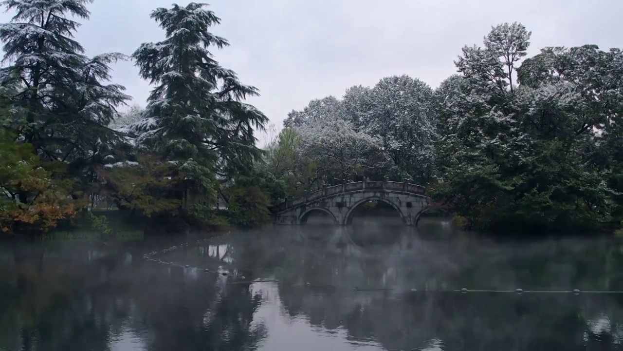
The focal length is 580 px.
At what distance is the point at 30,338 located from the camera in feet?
35.1

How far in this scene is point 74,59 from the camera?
28453 millimetres

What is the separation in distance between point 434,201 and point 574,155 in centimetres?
873

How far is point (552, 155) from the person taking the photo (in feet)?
99.8

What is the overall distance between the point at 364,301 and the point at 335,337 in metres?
3.33

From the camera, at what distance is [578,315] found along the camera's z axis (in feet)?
41.2

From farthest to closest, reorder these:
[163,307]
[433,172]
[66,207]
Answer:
[433,172], [66,207], [163,307]

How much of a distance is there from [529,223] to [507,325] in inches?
826

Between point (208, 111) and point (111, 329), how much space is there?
23.8 meters

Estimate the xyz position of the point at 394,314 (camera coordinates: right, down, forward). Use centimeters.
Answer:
(183, 305, 1262)

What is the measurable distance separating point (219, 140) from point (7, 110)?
516 inches

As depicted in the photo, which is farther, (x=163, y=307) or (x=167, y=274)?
(x=167, y=274)

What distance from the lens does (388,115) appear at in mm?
47750

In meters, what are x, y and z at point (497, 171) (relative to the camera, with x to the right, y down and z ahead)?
(9.91, -0.19, 30.73)

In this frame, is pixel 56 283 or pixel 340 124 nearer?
pixel 56 283

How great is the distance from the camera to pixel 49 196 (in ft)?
83.6

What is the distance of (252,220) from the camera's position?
120 ft

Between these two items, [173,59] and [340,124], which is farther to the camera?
[340,124]

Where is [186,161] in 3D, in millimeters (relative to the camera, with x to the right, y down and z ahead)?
(-6538, -724, 30031)

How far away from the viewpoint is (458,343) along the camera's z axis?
10477 mm

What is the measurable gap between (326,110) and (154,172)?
97.3ft

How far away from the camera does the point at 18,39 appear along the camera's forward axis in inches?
1105

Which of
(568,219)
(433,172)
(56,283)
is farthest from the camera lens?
(433,172)
